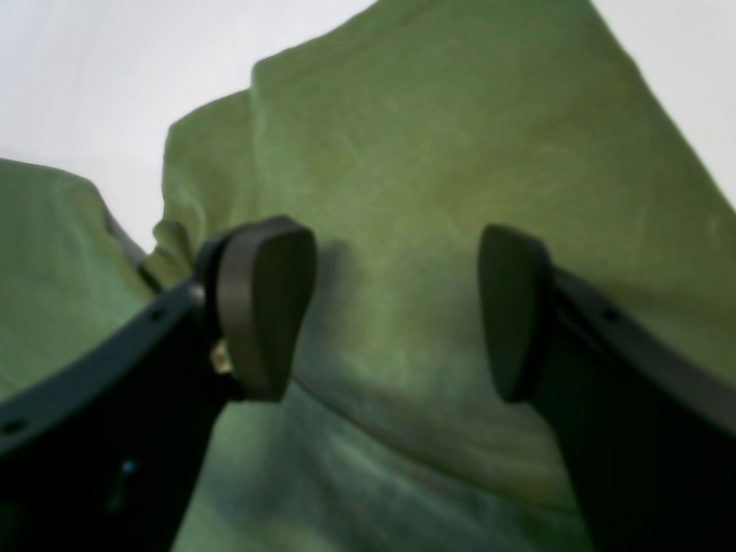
1. From the camera's point of view, which is nearer: the surface at 122,228 or the surface at 252,349?
The surface at 252,349
2. Could you check which is nearer to the camera, the surface at 317,484 or the surface at 190,95?
The surface at 317,484
3. Which object, the surface at 65,27 or the surface at 165,43, has more distance to the camera?
The surface at 65,27
4. Along the viewing direction, how far away is the surface at 136,67? Round it.
Around 23 centimetres
